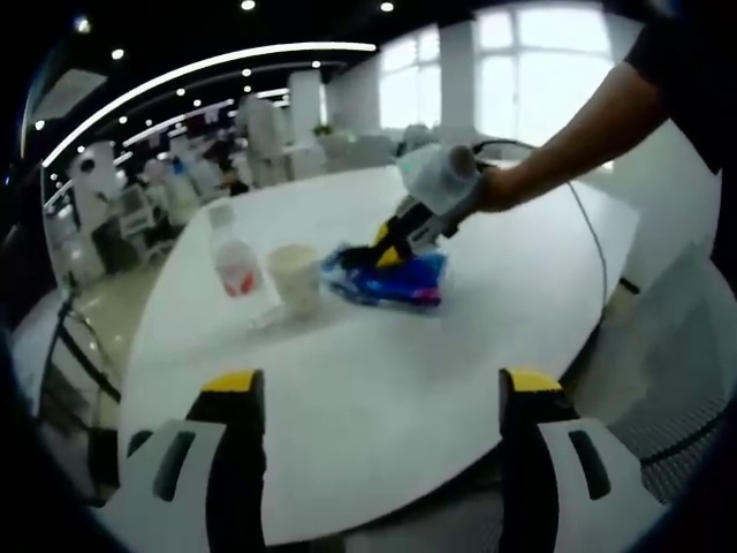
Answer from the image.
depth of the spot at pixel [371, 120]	426.9 centimetres
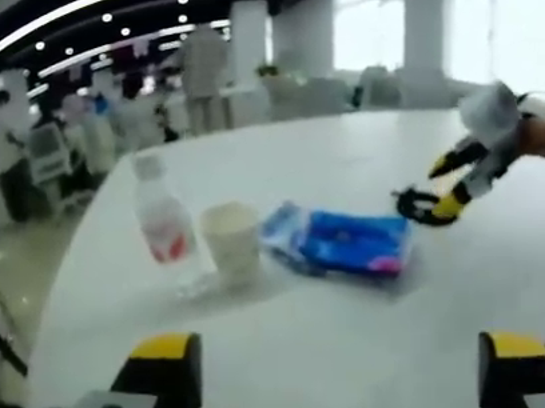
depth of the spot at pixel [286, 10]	525.9 centimetres
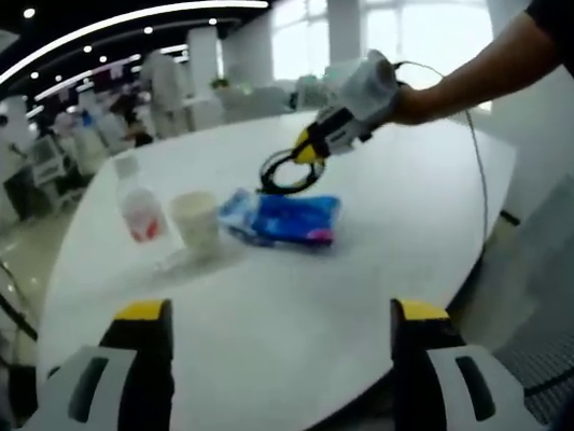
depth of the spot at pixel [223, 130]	101.9 centimetres
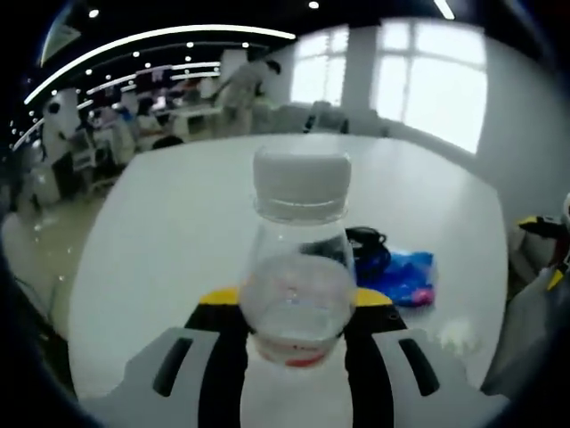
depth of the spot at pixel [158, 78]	174.7 centimetres
